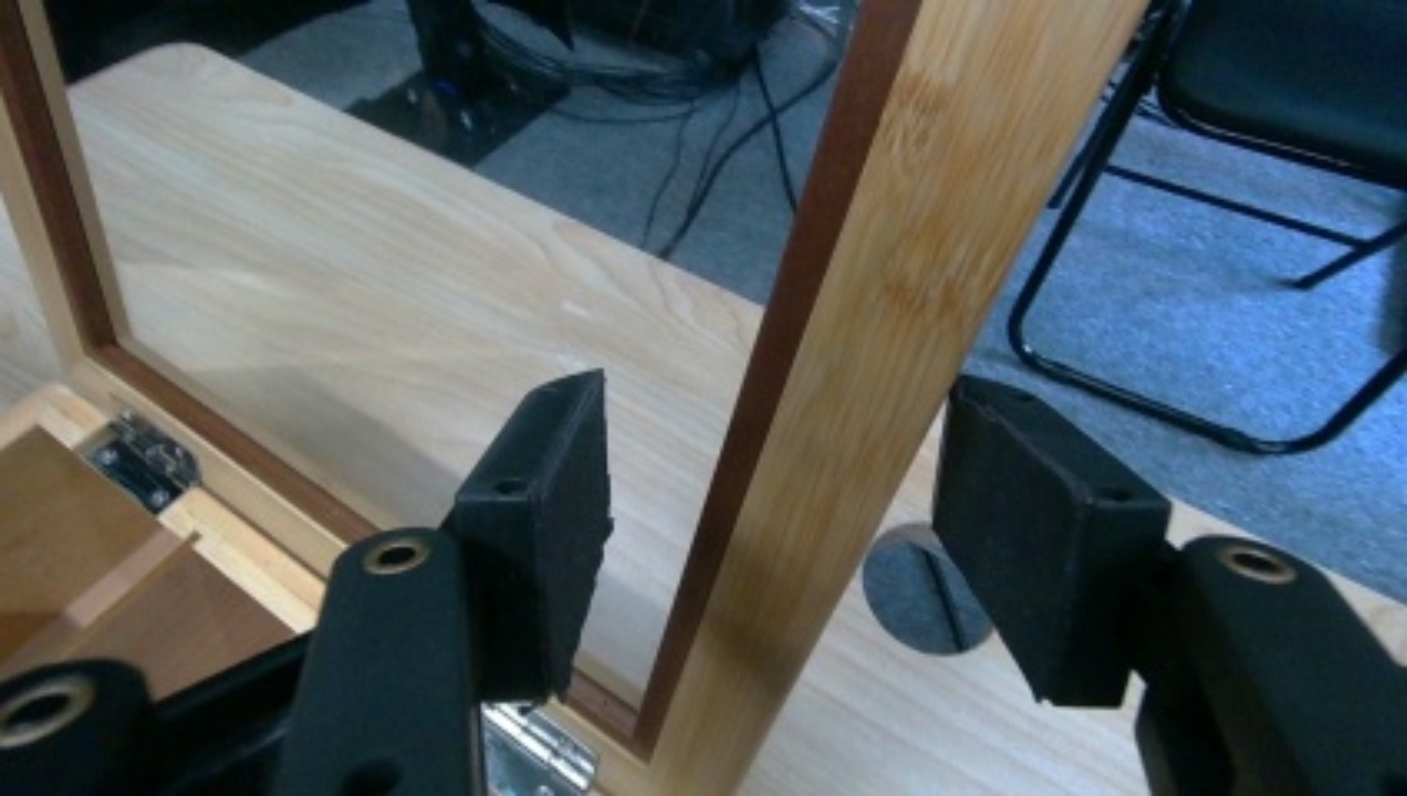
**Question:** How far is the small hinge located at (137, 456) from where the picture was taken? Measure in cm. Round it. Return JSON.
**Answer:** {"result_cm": 20}

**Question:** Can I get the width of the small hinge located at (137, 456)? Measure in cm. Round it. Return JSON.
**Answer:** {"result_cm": 2}

